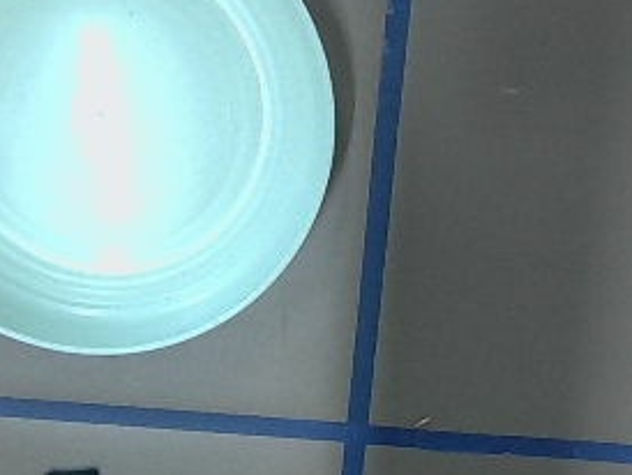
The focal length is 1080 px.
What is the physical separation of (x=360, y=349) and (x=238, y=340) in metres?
0.055

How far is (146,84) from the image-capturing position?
0.445m

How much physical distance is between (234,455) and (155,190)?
0.431 feet

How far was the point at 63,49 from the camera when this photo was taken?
442mm

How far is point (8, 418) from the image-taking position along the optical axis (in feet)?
1.632

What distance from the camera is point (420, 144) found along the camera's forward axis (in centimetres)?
45.5

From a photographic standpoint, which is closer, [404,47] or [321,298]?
[404,47]

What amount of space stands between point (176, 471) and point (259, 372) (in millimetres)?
64

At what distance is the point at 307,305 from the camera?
0.477 metres

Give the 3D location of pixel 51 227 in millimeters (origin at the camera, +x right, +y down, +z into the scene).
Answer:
(-112, -4, 462)

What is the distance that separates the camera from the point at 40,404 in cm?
49.5

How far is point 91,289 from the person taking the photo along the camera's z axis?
464 mm

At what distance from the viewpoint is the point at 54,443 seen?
19.71 inches

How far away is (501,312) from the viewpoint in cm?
47.5

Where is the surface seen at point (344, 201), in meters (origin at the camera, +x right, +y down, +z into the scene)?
(0.012, -0.015, 0.463)

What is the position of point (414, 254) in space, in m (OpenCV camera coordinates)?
(0.043, 0.008, 0.469)

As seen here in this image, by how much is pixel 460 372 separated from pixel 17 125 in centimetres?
21.9

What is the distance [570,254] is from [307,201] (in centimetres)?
11.9

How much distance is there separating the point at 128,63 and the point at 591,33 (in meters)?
0.190
